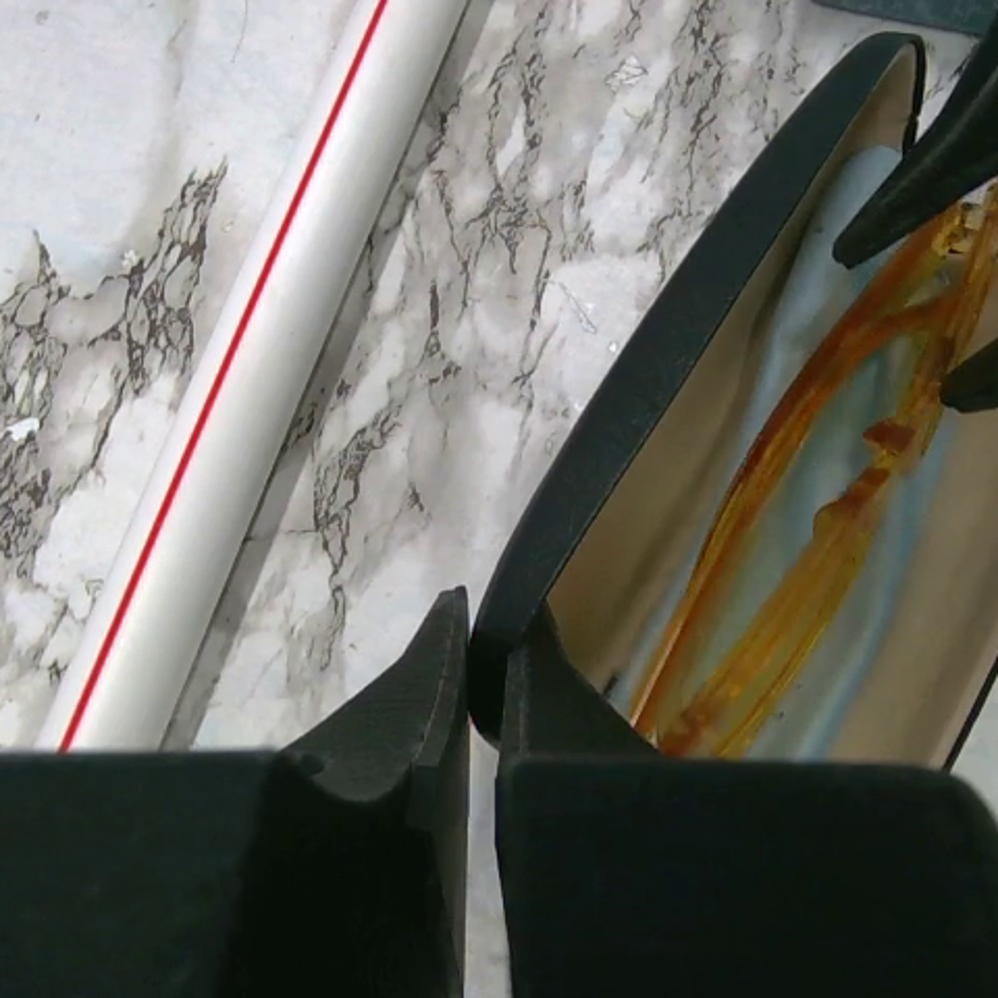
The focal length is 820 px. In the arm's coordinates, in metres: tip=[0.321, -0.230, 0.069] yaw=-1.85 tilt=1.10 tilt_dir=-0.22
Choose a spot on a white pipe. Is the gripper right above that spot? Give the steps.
White pipe: at (121, 687)
Where the gripper would land: (535, 632)
Error right in the picture ≈ -0.089 m
Error up in the picture ≈ -0.013 m
Picture right, in the arm's axes = (cos(yaw), sin(yaw)) = (cos(-1.85), sin(-1.85)) = (-0.276, -0.961)
Picture up, in the arm's axes = (-sin(yaw), cos(yaw)) = (0.961, -0.276)
Move = error right × picture right + error up × picture up = -0.089 × (-0.276, -0.961) + (-0.013) × (0.961, -0.276) = (0.012, 0.089) m
Target = tip + move = (0.321, -0.230) + (0.012, 0.089) = (0.333, -0.141) m
Length of the move = √(0.012² + 0.089²) = 0.090 m
Lined up (within 0.02 m)? 0.090 ≥ 0.02, so no
